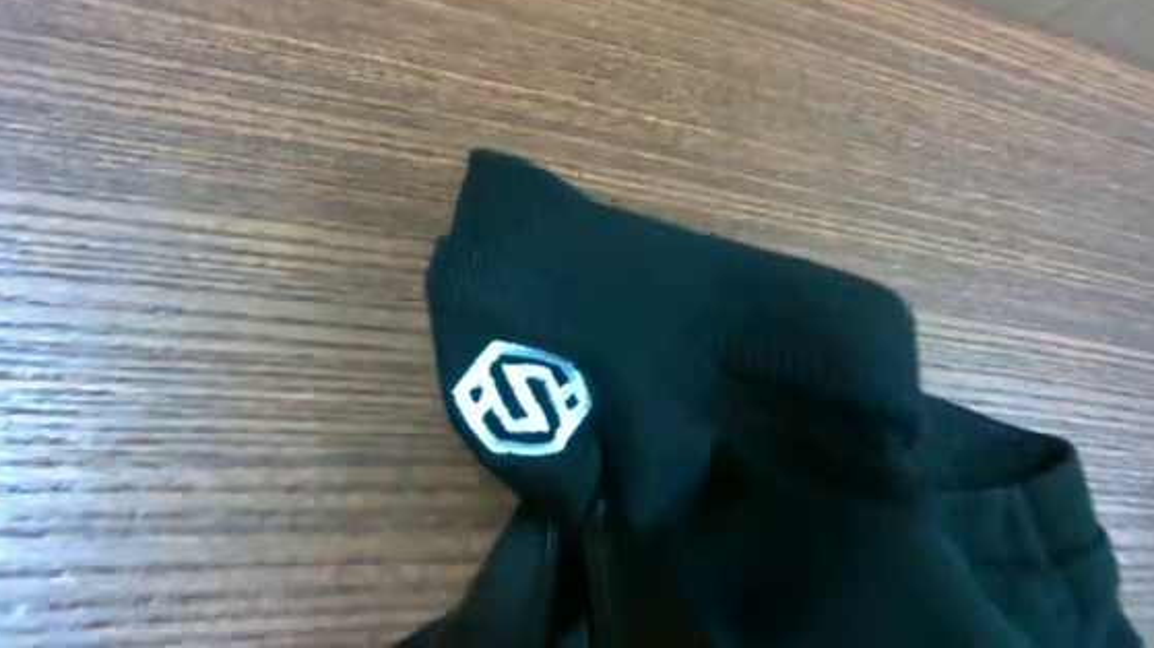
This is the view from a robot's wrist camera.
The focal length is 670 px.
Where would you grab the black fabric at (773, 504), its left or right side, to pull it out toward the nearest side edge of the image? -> Right.
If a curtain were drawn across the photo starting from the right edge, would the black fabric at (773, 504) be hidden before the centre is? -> Yes.
